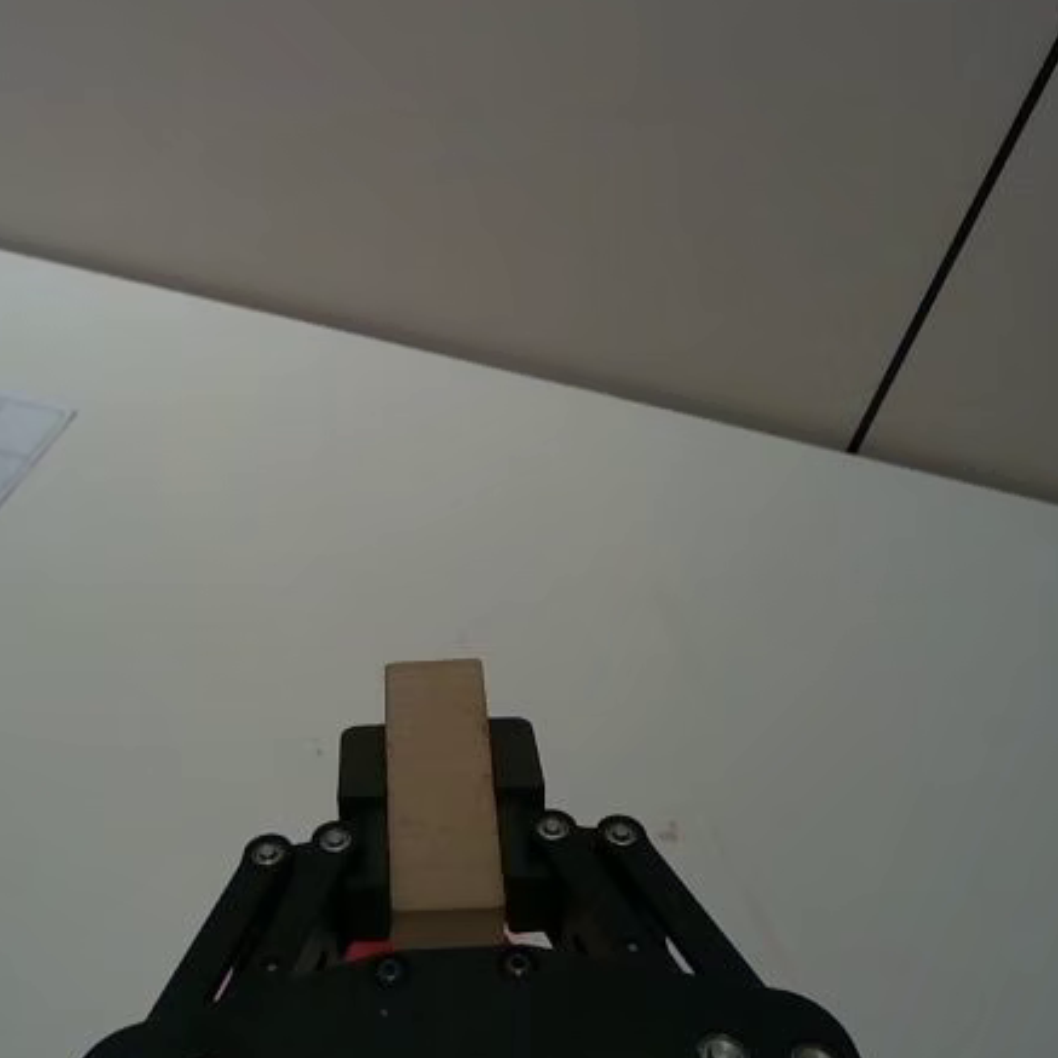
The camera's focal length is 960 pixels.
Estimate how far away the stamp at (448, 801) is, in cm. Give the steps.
Actual size ≈ 1.7 cm
Edge pixels: (388, 804), (495, 800)
Apparent size = √((495 − 388)² + (804 − 800)²) = 107 px
Depth = focal length × actual size / apparent size = 960 × 1.7 / 107 = 15.3 cm
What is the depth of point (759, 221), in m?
0.410
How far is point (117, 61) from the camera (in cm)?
41.8
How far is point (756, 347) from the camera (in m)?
0.448
